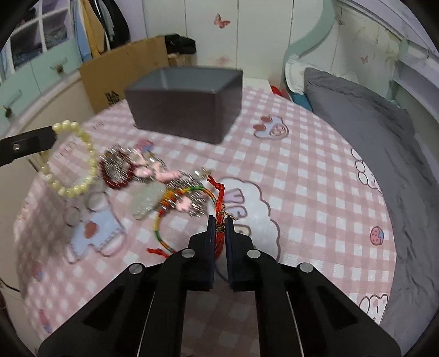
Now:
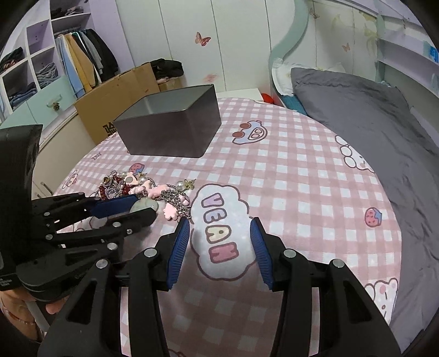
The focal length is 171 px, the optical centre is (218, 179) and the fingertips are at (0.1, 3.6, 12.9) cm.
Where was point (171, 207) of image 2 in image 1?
[184, 198]
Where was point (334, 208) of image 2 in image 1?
[347, 222]
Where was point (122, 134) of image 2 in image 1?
[131, 106]
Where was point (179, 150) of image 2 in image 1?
[195, 132]
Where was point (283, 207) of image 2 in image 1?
[303, 214]
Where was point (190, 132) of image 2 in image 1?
[213, 116]
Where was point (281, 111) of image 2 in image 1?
[301, 112]
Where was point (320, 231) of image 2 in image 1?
[333, 242]
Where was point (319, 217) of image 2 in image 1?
[333, 229]
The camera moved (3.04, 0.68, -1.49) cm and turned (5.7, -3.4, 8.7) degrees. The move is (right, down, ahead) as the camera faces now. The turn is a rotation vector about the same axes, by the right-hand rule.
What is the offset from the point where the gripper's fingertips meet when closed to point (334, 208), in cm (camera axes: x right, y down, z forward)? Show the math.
Same point in image 1: (347, 222)
Lens distortion: too large to triangulate
Depth ≈ 13.1 cm
Right of the camera ≈ 10.9 cm
Down from the camera ≈ 2.7 cm
From the fingertips = (right, down, depth) - fingertips = (10.9, 2.7, 13.1) - (0.1, 3.6, 12.9) = (10.8, -0.9, 0.2) cm
Would closing now pinch that exact spot? no
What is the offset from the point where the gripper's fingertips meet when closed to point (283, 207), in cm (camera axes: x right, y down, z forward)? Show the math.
Same point in image 1: (303, 214)
Lens distortion: too large to triangulate
Depth ≈ 14.4 cm
Right of the camera ≈ 5.8 cm
Down from the camera ≈ 2.6 cm
From the fingertips = (right, down, depth) - fingertips = (5.8, 2.6, 14.4) - (0.1, 3.6, 12.9) = (5.7, -1.0, 1.5) cm
Would closing now pinch that exact spot? no
